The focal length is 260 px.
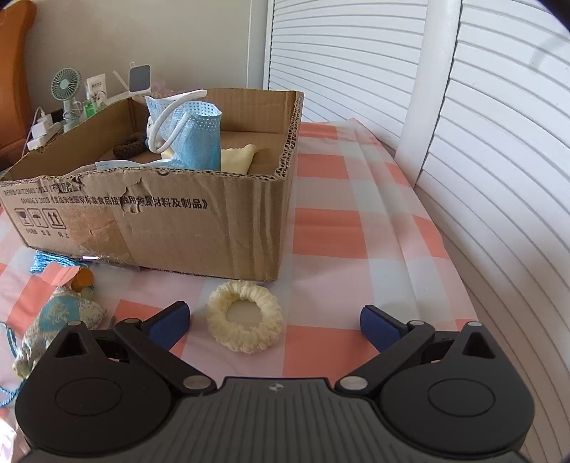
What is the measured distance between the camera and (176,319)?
4.62 inches

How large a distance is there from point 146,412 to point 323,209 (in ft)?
0.675

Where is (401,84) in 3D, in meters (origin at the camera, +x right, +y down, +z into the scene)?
(0.186, -0.240, 0.314)

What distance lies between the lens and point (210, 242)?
142 mm

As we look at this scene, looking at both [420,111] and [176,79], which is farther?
[176,79]

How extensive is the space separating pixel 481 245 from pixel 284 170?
24.4 cm

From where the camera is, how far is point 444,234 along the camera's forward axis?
27.9 centimetres

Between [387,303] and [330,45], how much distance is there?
1.788 feet

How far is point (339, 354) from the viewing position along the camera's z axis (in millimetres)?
133

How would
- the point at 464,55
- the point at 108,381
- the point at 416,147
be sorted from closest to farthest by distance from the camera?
the point at 108,381, the point at 464,55, the point at 416,147

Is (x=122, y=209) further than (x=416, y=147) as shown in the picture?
No

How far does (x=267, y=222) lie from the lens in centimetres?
13.0

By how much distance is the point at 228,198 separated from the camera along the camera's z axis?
12.1 centimetres

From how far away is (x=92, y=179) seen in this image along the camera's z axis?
117mm

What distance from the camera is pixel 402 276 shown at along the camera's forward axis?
0.567 ft

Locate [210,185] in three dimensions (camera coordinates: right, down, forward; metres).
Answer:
(-0.030, -0.027, 0.117)

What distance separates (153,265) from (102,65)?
0.933 metres

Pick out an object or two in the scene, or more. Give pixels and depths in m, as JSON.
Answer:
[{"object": "cardboard box", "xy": [178, 221], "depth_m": 0.133}, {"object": "cream scrunchie", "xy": [245, 316], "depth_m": 0.146}, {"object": "checked tablecloth", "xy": [356, 228], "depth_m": 0.209}, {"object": "face mask", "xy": [193, 138], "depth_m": 0.136}]
